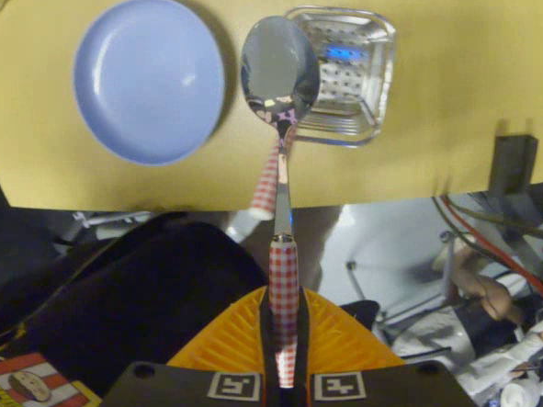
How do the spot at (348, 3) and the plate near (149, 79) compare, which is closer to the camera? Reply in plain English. Out of the spot at (348, 3) and the plate near (149, 79), closest to the camera is the spot at (348, 3).
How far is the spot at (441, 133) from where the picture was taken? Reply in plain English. From the viewpoint of this photo, the spot at (441, 133) is 11.2 inches away.
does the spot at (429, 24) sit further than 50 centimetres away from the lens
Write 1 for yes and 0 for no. 0
